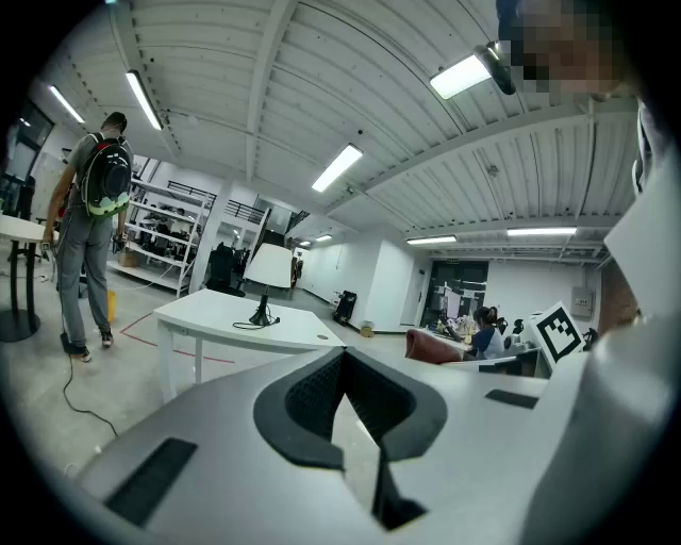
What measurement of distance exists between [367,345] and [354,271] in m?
2.007

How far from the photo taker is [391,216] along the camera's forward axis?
358.9cm

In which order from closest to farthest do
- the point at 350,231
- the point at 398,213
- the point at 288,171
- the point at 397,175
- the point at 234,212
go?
the point at 397,175, the point at 288,171, the point at 398,213, the point at 350,231, the point at 234,212

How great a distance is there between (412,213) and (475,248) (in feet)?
6.725

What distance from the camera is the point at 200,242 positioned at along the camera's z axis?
8.641ft

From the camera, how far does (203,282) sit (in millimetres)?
2826

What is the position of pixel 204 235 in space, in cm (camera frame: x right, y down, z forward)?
(-280.2, -70.7, 267.9)

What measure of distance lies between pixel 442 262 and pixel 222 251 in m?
5.640

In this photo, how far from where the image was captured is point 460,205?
2373 mm

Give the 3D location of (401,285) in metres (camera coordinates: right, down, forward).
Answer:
(1.656, 0.431, 4.257)

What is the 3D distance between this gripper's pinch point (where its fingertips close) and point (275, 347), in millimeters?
594

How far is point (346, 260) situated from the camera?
485.4 centimetres

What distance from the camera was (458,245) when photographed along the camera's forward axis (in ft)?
11.590

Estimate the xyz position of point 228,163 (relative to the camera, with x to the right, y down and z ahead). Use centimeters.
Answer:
(-247.8, -234.3, 270.2)

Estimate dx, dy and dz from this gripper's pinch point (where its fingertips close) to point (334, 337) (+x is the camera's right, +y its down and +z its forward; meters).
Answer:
(-0.043, 0.297, 0.683)

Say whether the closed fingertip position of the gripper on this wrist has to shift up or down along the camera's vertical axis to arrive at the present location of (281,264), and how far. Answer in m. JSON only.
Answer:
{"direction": "up", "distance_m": 0.078}

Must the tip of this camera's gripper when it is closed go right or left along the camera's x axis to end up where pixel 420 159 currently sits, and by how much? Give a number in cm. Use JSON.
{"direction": "right", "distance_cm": 99.5}

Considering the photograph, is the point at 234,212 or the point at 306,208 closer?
the point at 306,208

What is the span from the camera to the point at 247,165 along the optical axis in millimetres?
2454

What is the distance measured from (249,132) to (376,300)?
403.0 cm

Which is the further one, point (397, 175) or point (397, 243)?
point (397, 243)

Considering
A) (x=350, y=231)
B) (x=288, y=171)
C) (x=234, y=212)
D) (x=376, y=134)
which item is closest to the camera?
(x=376, y=134)

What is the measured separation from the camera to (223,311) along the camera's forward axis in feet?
2.215

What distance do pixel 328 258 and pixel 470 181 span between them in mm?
4724

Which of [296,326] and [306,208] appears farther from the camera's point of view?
[306,208]

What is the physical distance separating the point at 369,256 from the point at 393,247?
65.6 cm

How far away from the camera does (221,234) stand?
695.1 centimetres
